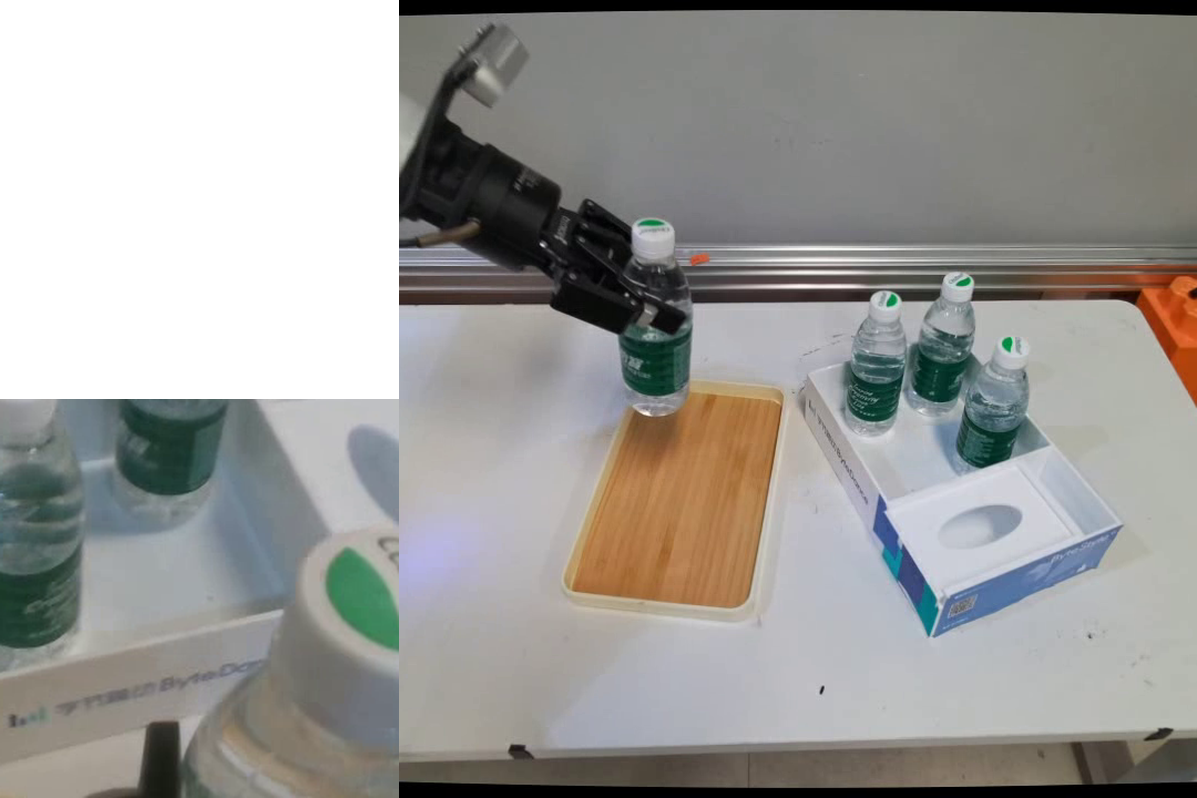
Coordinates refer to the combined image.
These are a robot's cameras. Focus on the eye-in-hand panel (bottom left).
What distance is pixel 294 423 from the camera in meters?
0.54

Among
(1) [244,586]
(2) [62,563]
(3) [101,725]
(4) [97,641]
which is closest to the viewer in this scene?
(2) [62,563]

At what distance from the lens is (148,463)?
1.715 ft

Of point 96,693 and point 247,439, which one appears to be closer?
point 96,693

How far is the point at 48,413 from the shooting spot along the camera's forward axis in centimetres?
36.3

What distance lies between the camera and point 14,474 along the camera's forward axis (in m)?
0.38

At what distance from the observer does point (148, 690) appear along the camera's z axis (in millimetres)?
458

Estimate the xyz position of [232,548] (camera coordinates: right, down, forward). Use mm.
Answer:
(20, -31, 572)

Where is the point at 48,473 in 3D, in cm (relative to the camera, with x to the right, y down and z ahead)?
(-6.4, -5.3, 38.6)

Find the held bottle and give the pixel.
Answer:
(346, 760)

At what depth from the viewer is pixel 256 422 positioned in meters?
0.55

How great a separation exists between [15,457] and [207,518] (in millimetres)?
226

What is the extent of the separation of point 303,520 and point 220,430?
7.0 centimetres

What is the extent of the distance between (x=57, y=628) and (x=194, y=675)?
73mm

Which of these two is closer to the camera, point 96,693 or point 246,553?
point 96,693

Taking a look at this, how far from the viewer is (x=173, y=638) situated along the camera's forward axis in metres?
0.43

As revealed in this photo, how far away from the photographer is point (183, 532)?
574 mm

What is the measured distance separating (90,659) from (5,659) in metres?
0.07
